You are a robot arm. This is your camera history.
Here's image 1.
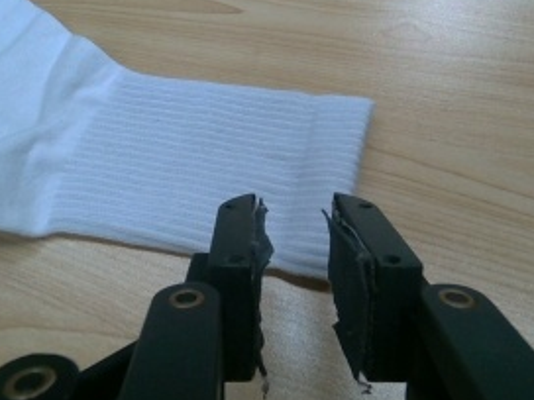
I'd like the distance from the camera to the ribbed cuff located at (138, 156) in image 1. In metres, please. 0.158 metres
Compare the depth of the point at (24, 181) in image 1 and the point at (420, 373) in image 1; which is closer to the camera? The point at (420, 373) in image 1
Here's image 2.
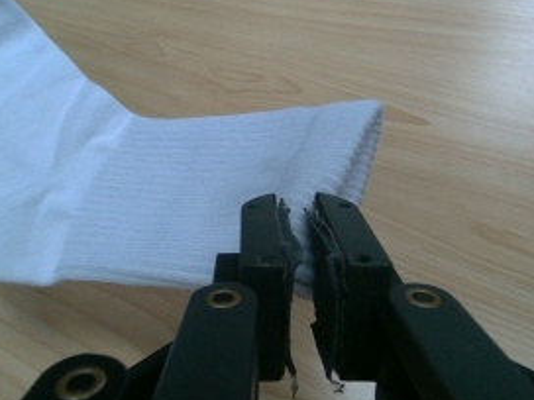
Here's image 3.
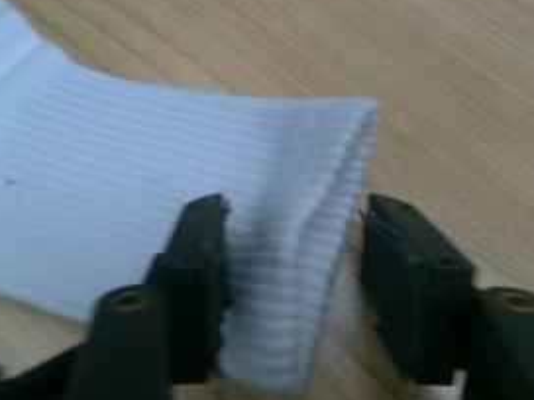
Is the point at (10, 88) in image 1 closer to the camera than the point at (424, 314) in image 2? No
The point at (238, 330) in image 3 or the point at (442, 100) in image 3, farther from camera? The point at (442, 100) in image 3
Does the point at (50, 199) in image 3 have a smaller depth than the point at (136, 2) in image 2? Yes
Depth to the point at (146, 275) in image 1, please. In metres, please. 0.140 metres
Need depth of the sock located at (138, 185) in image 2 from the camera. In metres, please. 0.162 metres
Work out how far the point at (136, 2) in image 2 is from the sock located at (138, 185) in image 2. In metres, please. 0.218 metres
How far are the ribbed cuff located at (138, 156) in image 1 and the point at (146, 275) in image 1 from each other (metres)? 0.046 metres
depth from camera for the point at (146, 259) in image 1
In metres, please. 0.142 metres
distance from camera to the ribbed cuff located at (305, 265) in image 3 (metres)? 0.090 metres
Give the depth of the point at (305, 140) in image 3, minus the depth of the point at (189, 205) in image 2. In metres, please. -0.043 metres
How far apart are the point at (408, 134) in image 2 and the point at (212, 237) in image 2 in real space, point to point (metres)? 0.134 metres
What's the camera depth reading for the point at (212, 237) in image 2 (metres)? 0.134 metres
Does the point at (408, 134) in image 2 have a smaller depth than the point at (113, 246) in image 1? No
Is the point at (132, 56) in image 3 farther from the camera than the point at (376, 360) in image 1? Yes
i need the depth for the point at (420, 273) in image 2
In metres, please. 0.180 metres
